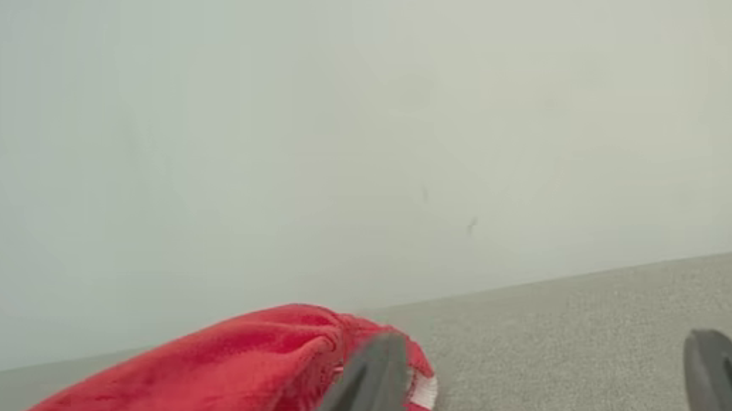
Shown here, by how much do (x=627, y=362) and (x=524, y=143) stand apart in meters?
0.29

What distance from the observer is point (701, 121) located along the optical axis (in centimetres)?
52.4

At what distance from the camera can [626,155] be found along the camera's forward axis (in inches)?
21.66

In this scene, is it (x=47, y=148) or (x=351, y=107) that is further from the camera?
(x=47, y=148)

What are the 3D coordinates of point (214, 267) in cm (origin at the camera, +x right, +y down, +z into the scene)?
(-13.1, 5.8, 69.5)

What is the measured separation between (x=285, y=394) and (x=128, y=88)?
0.44m

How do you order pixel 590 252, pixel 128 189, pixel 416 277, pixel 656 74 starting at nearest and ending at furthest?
pixel 656 74 → pixel 590 252 → pixel 416 277 → pixel 128 189

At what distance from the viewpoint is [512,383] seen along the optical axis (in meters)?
0.32

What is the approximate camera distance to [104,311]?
746 millimetres

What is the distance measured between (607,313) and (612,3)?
10.63 inches

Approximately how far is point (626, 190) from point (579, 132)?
0.06 m

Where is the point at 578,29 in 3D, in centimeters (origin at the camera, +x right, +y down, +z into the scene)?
(16.0, -13.6, 53.8)

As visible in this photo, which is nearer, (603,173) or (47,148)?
(603,173)

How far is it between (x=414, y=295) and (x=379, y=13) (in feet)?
0.77

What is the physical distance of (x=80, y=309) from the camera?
753 millimetres

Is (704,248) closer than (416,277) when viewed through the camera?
Yes

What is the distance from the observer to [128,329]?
2.443ft

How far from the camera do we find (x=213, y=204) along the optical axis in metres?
0.68

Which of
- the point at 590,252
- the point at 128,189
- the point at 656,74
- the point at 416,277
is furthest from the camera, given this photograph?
the point at 128,189

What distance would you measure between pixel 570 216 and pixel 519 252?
56 millimetres

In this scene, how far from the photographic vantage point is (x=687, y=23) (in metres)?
0.51

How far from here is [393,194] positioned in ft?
2.04

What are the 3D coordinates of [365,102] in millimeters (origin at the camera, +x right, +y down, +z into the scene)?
(3, -82, 607)
